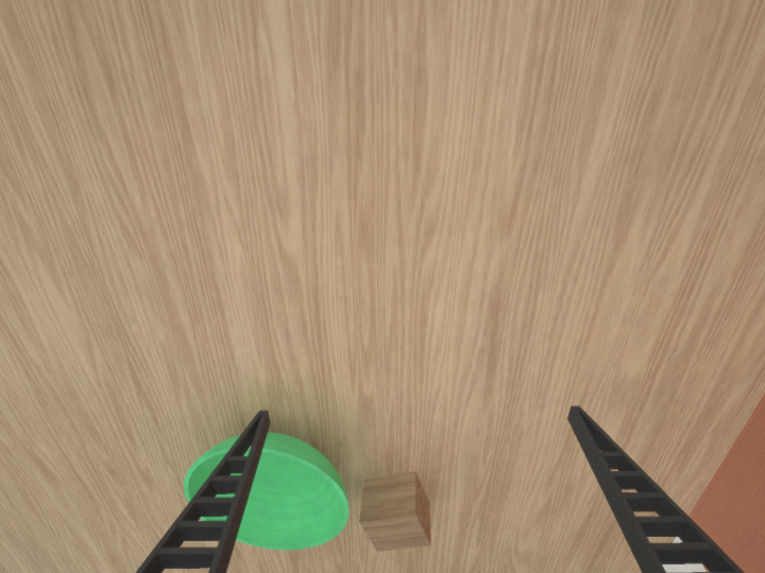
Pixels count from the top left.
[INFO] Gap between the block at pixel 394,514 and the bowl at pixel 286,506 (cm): 0.8
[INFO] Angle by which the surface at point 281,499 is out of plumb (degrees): 56
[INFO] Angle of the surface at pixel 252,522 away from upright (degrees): 28
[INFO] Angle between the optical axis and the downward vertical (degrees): 30
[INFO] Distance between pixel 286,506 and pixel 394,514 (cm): 8.9
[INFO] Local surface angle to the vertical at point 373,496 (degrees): 0
